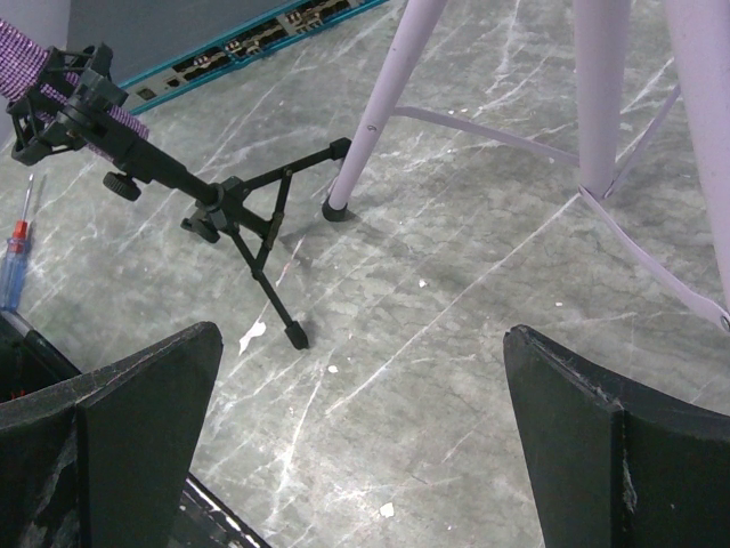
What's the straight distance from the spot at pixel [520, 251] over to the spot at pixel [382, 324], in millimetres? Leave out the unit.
115
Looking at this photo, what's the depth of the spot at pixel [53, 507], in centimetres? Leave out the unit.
7.6
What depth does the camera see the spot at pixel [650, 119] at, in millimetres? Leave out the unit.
337
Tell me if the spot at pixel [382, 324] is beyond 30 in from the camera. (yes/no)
No
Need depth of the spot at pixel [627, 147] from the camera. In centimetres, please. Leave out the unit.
33.7
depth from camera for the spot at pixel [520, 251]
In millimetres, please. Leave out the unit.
349
